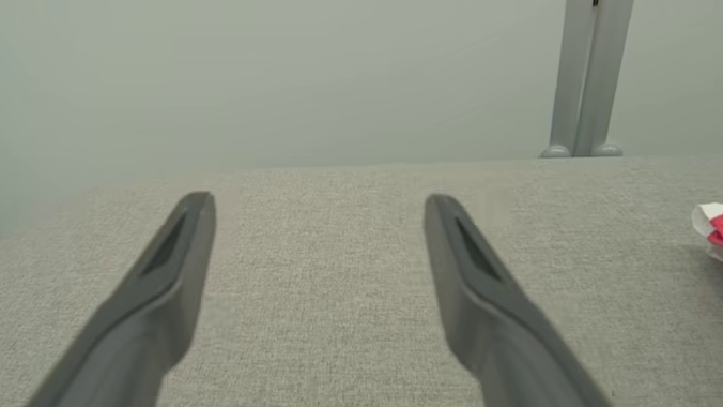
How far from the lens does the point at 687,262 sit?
0.31 meters

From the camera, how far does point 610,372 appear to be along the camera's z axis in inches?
9.74

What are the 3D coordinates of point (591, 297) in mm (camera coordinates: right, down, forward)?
(118, 48, 287)

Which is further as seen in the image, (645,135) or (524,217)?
(645,135)

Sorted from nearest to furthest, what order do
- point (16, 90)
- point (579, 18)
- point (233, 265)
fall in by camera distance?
point (233, 265) < point (579, 18) < point (16, 90)

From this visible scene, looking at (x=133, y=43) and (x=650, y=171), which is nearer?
(x=650, y=171)

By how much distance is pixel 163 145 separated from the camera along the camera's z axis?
77.2cm

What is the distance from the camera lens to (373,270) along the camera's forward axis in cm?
31.5

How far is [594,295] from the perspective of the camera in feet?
0.95

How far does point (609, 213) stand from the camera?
358 mm

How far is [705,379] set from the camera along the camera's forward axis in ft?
0.79

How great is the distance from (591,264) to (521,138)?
0.47 m

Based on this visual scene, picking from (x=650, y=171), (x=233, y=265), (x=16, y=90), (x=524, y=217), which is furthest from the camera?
(x=16, y=90)

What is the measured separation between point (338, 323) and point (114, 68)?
60.7 centimetres

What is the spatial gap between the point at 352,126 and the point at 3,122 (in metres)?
0.55

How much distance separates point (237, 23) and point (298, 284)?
0.48m

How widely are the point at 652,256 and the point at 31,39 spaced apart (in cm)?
78.2

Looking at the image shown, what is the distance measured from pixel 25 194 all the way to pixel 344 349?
800 millimetres

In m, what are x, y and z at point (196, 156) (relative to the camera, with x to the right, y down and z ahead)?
(-0.253, -0.072, 0.781)

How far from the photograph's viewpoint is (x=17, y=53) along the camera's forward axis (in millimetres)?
699

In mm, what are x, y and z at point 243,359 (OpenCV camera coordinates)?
(-60, 78, 262)

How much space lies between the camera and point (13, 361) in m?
0.27

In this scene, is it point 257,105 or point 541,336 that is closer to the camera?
point 541,336
